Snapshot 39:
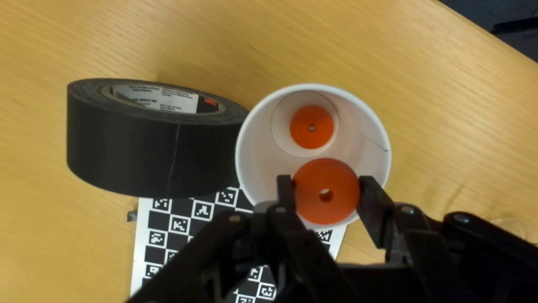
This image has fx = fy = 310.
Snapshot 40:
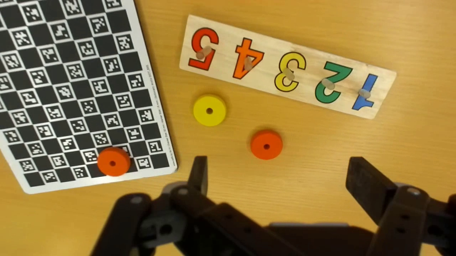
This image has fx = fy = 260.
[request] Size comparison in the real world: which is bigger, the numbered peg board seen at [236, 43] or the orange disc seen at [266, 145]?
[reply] The numbered peg board
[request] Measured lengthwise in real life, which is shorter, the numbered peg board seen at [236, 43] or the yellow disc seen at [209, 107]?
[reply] The yellow disc
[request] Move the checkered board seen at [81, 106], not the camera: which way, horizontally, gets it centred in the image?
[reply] Right
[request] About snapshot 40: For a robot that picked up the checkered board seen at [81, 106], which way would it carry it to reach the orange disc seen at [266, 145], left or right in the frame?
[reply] Right
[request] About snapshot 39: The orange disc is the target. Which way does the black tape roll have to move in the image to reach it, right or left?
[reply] Right
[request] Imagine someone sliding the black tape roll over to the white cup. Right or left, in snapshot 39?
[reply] Right
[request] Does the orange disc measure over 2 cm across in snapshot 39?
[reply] Yes
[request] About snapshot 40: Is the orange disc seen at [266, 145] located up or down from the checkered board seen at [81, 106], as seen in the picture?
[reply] Down
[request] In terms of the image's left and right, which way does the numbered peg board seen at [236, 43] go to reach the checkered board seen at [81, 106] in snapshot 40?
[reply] Left
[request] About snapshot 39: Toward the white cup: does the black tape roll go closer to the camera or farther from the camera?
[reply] Farther
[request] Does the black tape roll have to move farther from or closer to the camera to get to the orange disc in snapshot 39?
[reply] Farther
